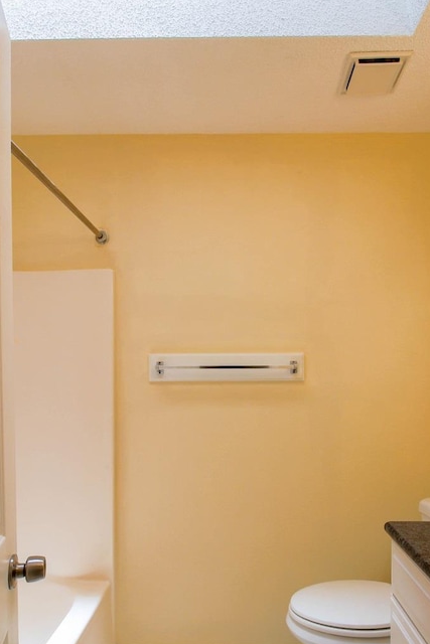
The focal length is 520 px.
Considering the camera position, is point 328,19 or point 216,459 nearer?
point 328,19

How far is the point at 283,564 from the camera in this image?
2.11 metres

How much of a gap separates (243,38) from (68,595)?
6.75 feet

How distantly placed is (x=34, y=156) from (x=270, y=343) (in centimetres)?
129

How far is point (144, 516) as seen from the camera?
84.4 inches

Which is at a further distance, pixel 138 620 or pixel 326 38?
pixel 138 620

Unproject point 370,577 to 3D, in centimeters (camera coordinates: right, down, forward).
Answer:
(66, 109, 209)

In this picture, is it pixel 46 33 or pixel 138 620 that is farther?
pixel 138 620

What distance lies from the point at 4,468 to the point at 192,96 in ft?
5.09

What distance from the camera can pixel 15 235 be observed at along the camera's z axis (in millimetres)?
2317

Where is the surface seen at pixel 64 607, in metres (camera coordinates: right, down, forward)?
(-0.59, 1.12, 1.93)

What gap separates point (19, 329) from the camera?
7.30ft

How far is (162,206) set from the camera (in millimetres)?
2289

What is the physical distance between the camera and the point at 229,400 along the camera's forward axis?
7.14 ft

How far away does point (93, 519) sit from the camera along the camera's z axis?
2.11m

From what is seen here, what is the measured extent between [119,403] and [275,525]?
2.79 feet

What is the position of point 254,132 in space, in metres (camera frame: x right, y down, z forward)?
(0.17, -0.79, 2.29)

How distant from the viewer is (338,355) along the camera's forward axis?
2192mm

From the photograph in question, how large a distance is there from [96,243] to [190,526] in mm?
1279

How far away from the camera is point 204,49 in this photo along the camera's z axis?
1.73 meters

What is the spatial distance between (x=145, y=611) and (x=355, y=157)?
2137 mm
